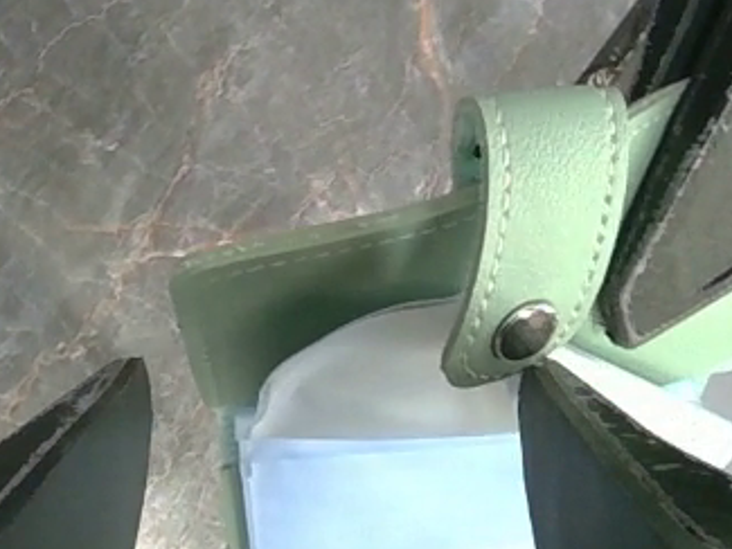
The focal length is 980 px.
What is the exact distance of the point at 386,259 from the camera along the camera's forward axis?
0.444ft

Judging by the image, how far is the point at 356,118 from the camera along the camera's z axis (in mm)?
369

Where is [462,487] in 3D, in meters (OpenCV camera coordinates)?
(0.016, 0.035, 0.163)

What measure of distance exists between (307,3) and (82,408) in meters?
0.261

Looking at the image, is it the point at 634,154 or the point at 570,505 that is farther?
the point at 634,154

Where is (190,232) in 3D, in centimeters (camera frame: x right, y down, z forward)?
(-5.8, -1.4, 31.8)

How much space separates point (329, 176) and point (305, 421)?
0.221 metres

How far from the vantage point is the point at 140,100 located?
304 millimetres

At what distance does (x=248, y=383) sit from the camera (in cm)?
14.7

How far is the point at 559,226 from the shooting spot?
0.127m

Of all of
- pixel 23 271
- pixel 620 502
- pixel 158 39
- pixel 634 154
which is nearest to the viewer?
pixel 620 502

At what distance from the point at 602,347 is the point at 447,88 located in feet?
0.857

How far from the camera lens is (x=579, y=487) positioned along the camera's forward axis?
0.366ft

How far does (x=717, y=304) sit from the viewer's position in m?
0.167

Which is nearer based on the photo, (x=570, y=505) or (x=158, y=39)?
(x=570, y=505)

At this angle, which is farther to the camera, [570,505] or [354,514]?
[354,514]

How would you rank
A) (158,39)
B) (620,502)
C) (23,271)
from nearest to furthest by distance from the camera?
(620,502) < (23,271) < (158,39)

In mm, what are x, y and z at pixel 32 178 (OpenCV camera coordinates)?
(-97, -28, 280)

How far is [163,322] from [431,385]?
0.591ft

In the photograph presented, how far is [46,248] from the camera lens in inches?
11.15

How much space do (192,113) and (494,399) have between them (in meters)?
0.194

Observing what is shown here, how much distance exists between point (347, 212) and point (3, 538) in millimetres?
289

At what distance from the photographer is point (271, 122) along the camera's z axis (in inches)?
13.43
